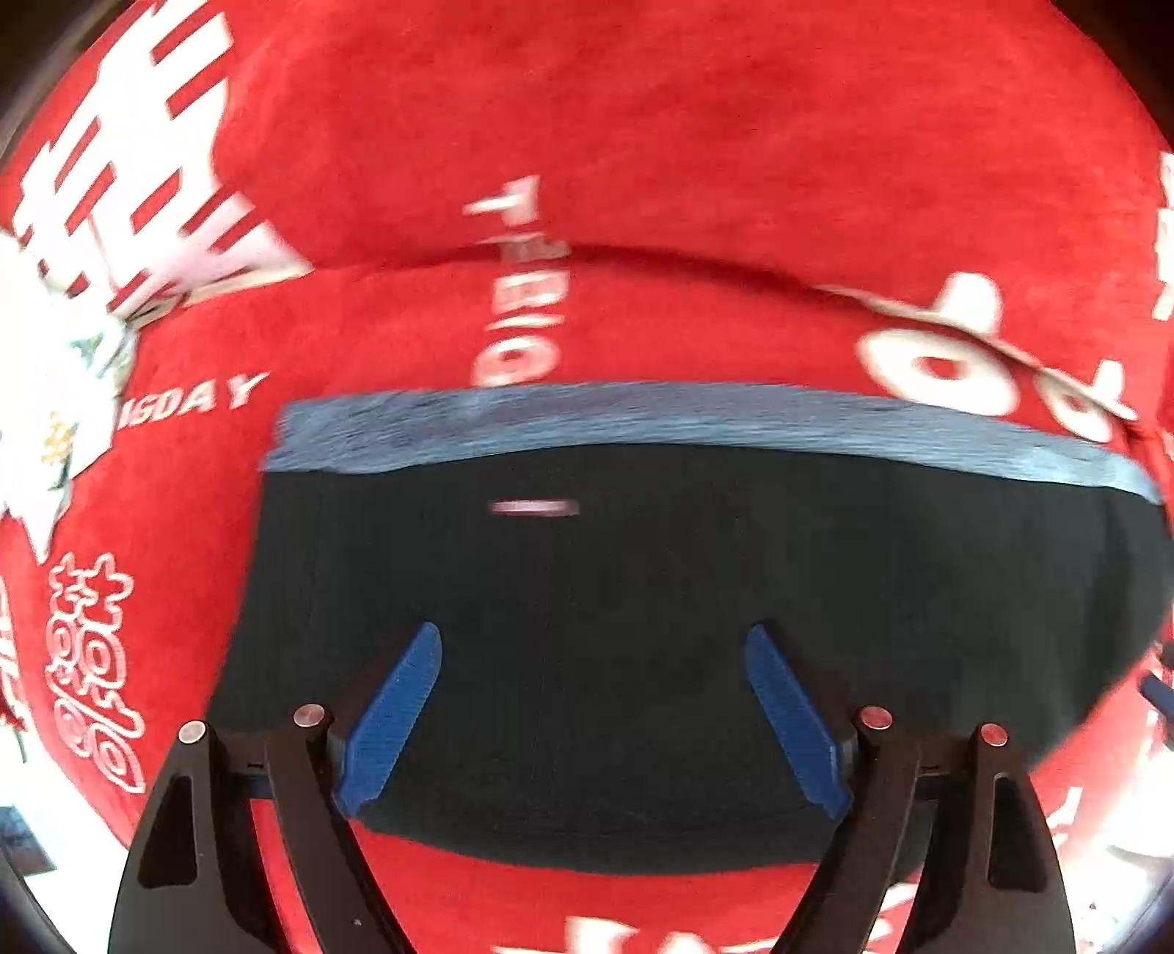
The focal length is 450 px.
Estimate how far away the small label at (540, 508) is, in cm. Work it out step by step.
Real size ~ 3.5 cm
Edges: (488, 508), (578, 508)
Size in pixels = 578 - 488 = 90 px
Distance = focal length * real size / size in pixels = 450 * 3.5 / 90 = 17.5 cm
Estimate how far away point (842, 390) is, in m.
0.199
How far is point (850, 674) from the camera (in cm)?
14.5
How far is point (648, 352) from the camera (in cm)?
20.9
